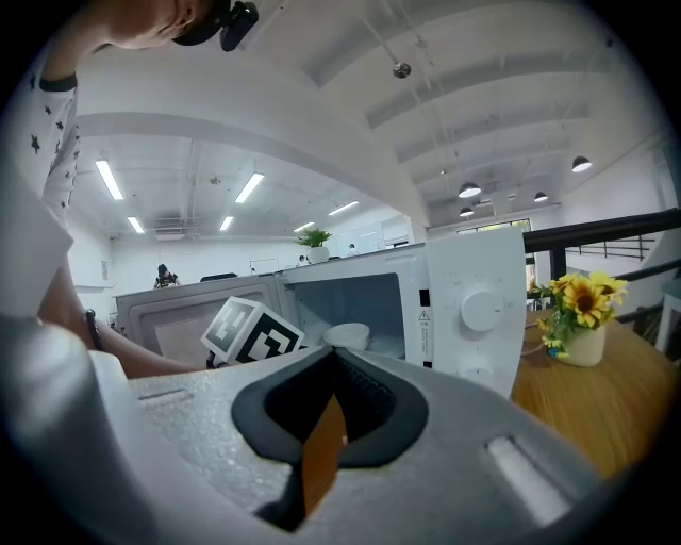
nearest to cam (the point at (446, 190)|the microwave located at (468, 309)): The microwave located at (468, 309)
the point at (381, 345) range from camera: 36 centimeters
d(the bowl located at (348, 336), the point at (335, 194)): 511 centimeters
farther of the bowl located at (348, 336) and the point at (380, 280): The point at (380, 280)
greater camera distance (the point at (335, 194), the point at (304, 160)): The point at (335, 194)
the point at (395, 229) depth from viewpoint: 493 centimeters
